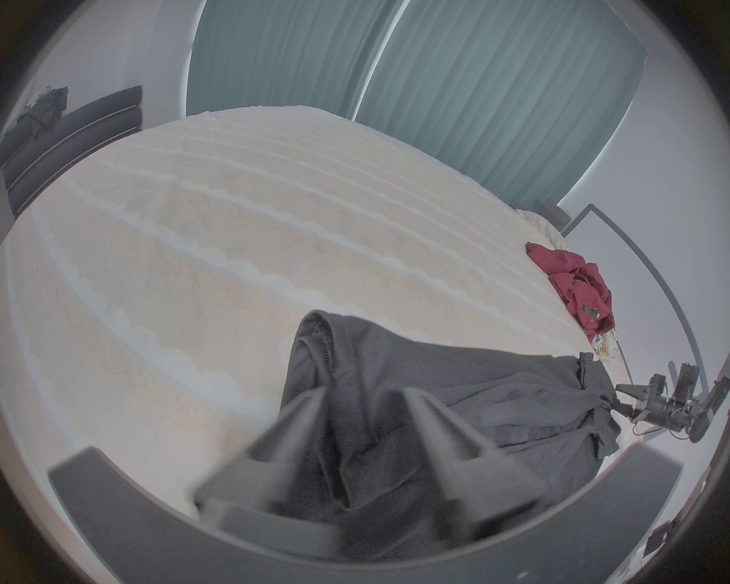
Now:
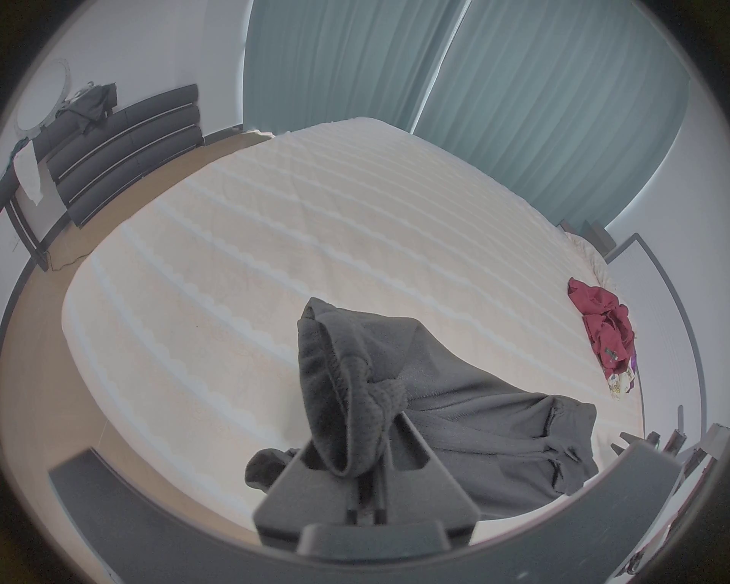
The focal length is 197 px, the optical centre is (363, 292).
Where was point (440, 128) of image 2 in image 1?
[381, 115]
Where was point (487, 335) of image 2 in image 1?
[414, 277]
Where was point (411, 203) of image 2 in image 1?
[320, 153]
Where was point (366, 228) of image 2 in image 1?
[246, 166]
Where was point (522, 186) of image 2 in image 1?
[469, 168]
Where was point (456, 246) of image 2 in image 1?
[372, 186]
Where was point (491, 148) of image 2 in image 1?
[434, 132]
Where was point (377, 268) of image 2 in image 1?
[241, 197]
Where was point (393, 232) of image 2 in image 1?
[282, 169]
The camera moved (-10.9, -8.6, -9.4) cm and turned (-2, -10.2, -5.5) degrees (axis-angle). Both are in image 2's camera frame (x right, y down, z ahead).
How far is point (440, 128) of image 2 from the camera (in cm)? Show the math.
Match in image 1: (381, 115)
Lens distortion: too large to triangulate
Depth by eye ≈ 106.0 cm
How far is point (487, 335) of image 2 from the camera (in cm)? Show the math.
Match in image 1: (414, 277)
Lens distortion: too large to triangulate
Depth by eye ≈ 28.2 cm
